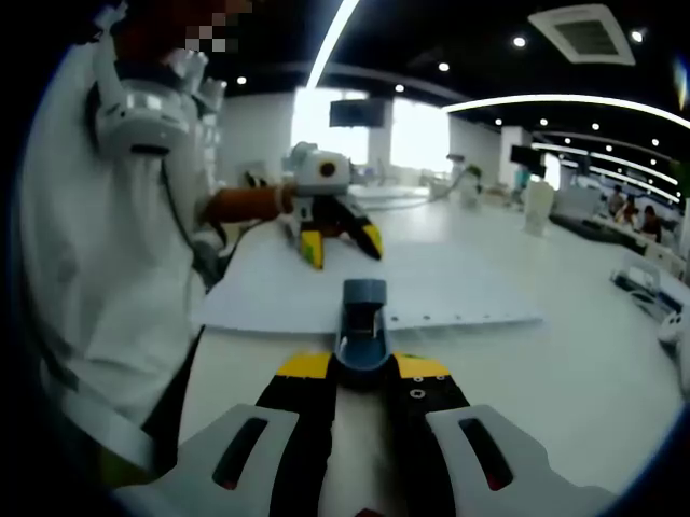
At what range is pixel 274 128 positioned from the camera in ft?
12.496

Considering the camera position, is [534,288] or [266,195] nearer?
[534,288]

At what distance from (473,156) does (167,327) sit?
20.562ft

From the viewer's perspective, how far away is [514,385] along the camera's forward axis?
0.320ft

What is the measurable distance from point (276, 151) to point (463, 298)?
456.6 cm

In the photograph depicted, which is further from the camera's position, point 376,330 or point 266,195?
point 266,195

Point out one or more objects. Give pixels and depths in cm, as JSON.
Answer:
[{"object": "blue-grey punch", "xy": [361, 318], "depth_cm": 12.3}]

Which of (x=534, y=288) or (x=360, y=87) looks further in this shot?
(x=360, y=87)

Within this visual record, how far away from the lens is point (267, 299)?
18.4 centimetres

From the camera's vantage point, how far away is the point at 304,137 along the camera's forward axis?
4.028 metres

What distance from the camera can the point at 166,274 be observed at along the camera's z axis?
0.806 feet

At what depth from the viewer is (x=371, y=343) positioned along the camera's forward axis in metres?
0.117

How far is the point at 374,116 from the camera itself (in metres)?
2.079

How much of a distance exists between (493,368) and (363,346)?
3.43 inches

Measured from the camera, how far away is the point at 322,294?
0.198 metres

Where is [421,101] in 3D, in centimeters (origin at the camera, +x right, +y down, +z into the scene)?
(144.0, -341.5, 429.9)

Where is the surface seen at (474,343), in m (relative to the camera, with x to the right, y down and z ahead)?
(0.083, 0.066, 0.139)

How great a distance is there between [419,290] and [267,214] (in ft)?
1.084
